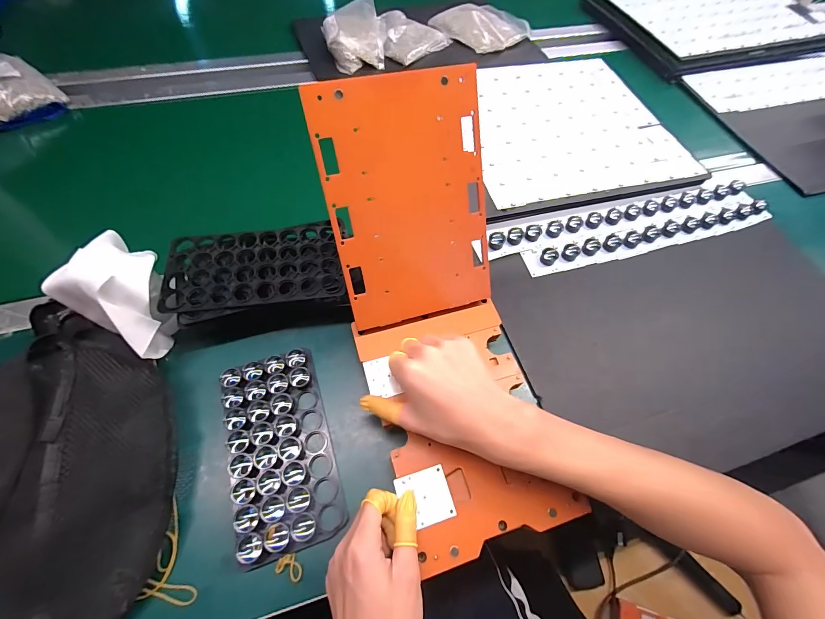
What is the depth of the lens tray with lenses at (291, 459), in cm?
35.9
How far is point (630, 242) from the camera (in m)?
0.503
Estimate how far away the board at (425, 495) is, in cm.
32.2
